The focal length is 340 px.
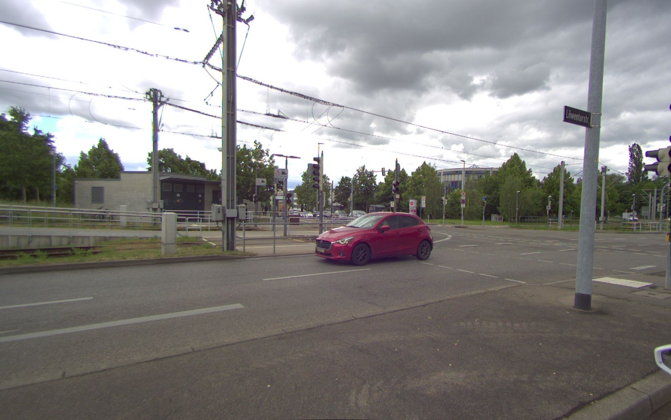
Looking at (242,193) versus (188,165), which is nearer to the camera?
(242,193)

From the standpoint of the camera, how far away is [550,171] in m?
68.0

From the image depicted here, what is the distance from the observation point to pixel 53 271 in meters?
7.46

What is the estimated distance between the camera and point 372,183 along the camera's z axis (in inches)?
3066

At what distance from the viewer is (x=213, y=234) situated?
1626 centimetres

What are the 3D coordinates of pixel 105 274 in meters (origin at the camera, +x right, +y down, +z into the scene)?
(-5.00, 1.27, 7.40)

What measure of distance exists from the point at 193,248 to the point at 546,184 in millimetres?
72736

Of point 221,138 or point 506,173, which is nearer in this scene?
point 221,138

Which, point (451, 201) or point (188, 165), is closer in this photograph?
point (188, 165)

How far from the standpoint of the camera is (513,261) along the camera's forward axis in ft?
34.2

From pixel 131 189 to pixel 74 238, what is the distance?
1521 centimetres

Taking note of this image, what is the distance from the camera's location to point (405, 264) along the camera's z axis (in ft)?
31.2

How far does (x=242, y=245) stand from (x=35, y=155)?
91.6 feet

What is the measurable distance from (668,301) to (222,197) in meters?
10.9

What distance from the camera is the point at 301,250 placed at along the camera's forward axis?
11.8 metres

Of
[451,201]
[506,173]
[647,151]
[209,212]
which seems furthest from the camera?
[451,201]

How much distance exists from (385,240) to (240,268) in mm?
4226

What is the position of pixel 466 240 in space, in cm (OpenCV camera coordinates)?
(681, 141, 1820)

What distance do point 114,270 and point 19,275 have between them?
1663mm

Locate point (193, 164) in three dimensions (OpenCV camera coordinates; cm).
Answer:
(-2457, -784, 5861)

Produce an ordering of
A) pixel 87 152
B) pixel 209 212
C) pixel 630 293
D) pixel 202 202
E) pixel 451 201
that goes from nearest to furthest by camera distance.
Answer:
pixel 630 293
pixel 209 212
pixel 202 202
pixel 87 152
pixel 451 201

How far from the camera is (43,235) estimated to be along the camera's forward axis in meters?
13.1

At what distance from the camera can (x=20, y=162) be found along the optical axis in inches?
945
